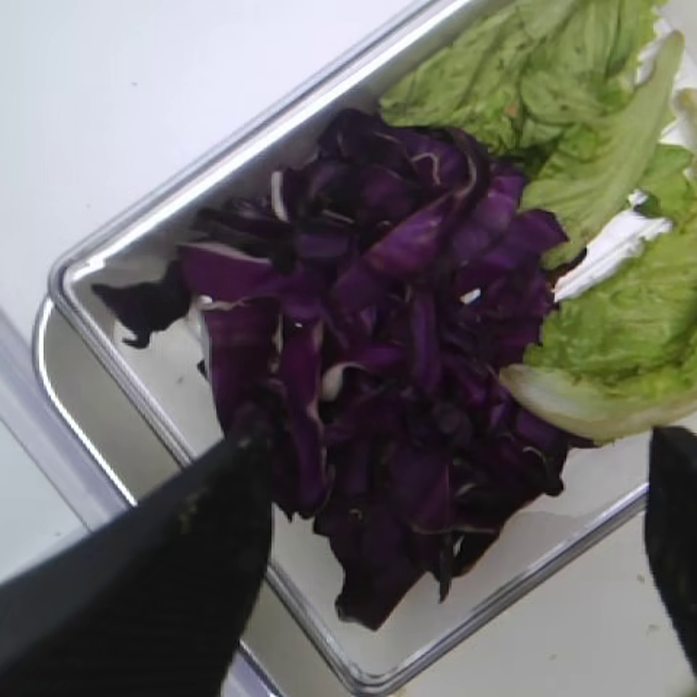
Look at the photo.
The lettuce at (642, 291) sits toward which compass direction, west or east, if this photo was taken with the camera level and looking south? West.
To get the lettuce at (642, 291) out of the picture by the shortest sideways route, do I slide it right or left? Right.
